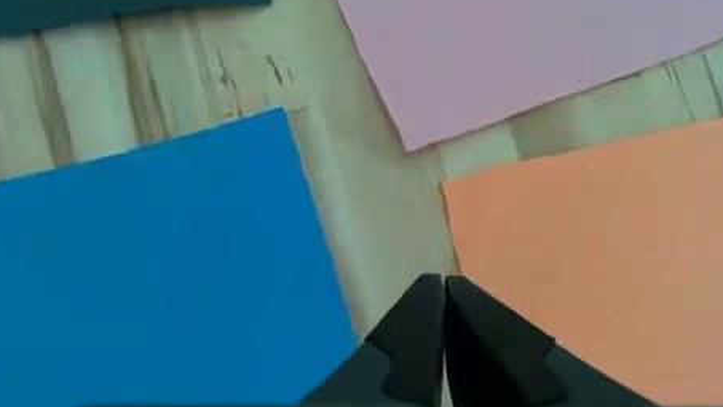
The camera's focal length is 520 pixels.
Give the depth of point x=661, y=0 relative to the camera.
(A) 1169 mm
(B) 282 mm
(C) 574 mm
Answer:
B
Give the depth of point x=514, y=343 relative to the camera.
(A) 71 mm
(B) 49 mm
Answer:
A
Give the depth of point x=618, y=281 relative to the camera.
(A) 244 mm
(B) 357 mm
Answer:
A
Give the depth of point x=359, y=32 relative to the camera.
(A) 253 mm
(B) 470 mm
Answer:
A
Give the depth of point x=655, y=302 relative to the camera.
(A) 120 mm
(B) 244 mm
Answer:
B
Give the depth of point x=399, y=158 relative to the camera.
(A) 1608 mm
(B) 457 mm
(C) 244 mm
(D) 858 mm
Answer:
C
